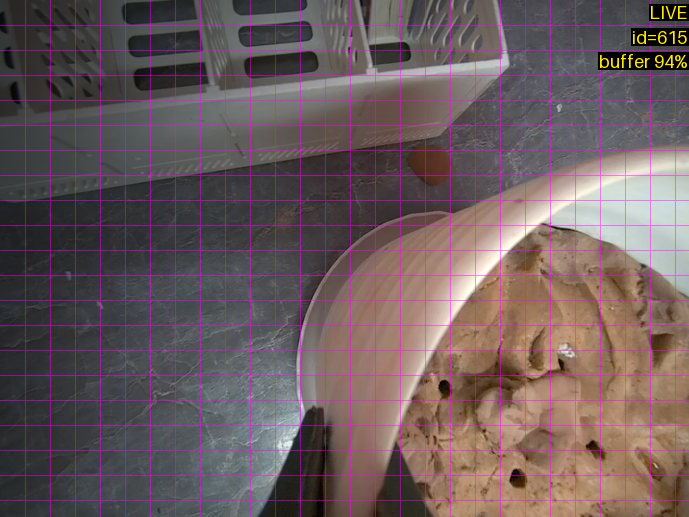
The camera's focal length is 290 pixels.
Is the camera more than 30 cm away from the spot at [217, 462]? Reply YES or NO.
NO
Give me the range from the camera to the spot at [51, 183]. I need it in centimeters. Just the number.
18.6
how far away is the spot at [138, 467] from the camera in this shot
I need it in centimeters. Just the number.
20.8
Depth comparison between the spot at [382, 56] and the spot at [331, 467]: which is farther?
spot at [382, 56]
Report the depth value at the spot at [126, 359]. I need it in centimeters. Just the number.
20.9
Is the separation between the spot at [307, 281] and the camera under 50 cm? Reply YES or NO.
YES
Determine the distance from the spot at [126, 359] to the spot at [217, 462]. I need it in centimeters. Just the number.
9.7
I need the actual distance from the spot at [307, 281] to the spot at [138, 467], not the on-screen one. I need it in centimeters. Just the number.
17.2
